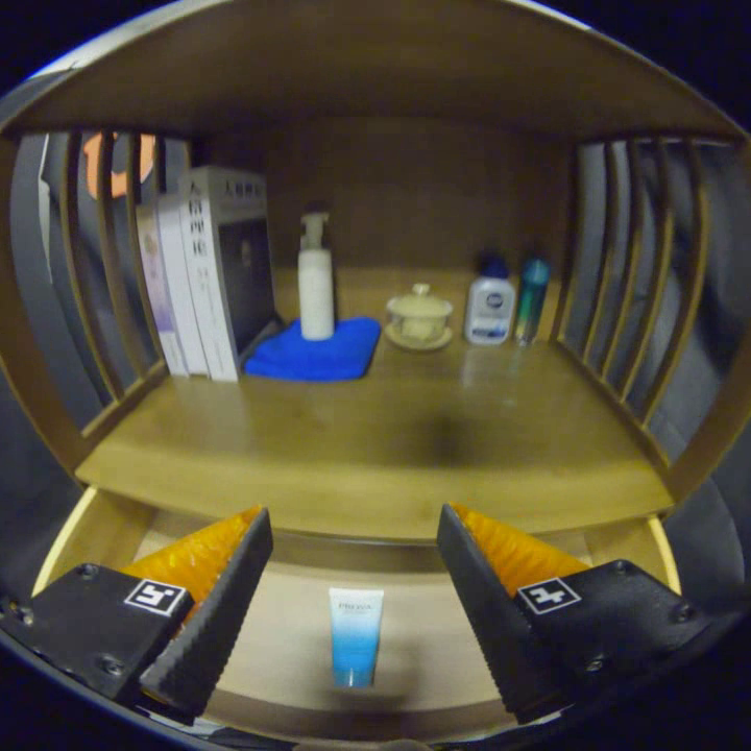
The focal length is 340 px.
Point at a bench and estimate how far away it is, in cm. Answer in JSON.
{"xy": [370, 460], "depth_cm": 25.1}
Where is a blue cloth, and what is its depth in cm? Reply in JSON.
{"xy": [313, 353], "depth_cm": 38.7}
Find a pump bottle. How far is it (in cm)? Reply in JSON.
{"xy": [315, 275], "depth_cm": 40.2}
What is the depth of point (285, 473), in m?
0.239
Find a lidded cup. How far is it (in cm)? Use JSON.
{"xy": [418, 316], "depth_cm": 38.8}
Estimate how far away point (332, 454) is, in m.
0.257
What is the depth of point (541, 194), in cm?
33.5
